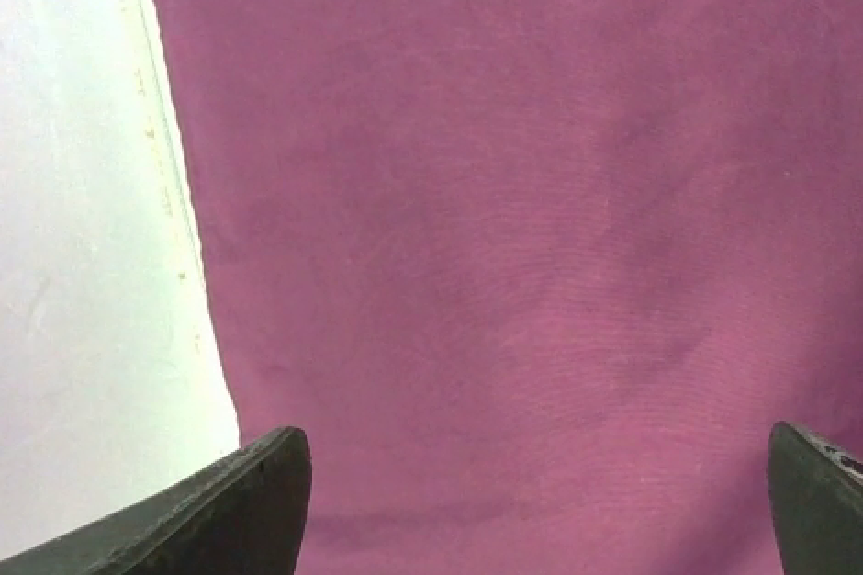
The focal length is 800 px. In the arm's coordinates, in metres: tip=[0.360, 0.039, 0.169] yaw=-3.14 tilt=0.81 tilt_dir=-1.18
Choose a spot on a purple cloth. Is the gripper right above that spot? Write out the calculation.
Purple cloth: pixel (671, 173)
Going straight down, the gripper lands at: (692, 340)
Offset right in the picture ≈ -0.009 m
Offset up in the picture ≈ 0.060 m
Picture right, in the arm's axes = (cos(yaw), sin(yaw)) = (cos(-3.14), sin(-3.14)) = (-1.000, -0.002)
Picture up, in the arm's axes = (-sin(yaw), cos(yaw)) = (0.002, -1.000)
Move = offset right × picture right + offset up × picture up = -0.009 × (-1.000, -0.002) + 0.060 × (0.002, -1.000) = (0.009, -0.060) m
Goal = tip + move = (0.360, 0.039) + (0.009, -0.060) = (0.369, -0.021) m
Distance to move = √(0.009² + (-0.060)²) = 0.061 m
Lined up (within 0.02 m)? 0.061 ≥ 0.02, so no
